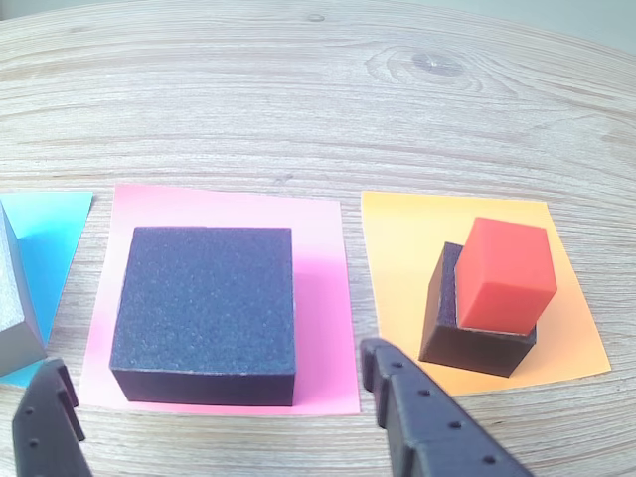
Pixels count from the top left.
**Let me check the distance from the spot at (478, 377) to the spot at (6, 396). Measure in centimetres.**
29.0

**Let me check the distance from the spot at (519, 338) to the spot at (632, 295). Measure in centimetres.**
13.9

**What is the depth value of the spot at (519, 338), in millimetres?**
199

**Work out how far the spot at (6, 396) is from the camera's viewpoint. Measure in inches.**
7.9

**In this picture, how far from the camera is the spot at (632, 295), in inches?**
10.2

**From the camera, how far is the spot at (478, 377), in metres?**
0.223

